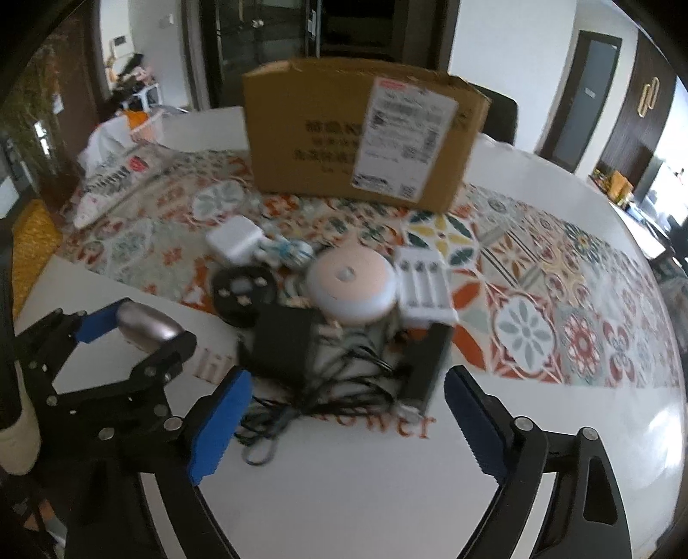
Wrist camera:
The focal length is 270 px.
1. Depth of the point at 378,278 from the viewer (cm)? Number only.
20
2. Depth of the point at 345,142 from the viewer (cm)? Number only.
23
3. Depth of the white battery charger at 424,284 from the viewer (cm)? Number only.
23
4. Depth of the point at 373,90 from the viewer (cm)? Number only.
18
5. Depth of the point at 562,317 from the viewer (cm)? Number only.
22
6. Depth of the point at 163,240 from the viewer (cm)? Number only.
25
